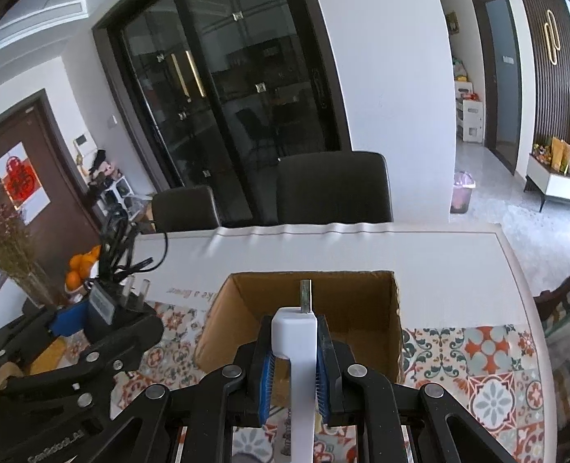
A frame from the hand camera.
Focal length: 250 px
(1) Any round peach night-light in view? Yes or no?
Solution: no
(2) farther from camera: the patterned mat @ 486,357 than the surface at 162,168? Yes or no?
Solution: no
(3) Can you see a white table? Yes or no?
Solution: yes
